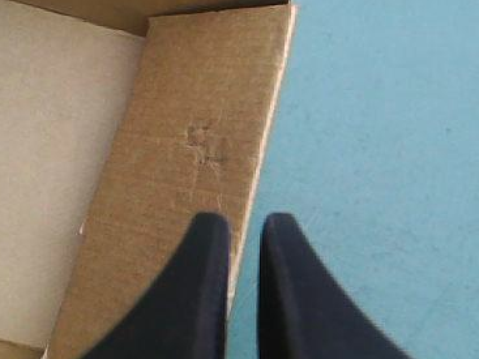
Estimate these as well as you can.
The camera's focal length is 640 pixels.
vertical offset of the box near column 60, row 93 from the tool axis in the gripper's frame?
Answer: 58 millimeters down
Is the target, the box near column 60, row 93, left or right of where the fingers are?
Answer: left
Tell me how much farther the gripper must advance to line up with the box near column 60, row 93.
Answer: 237 millimeters
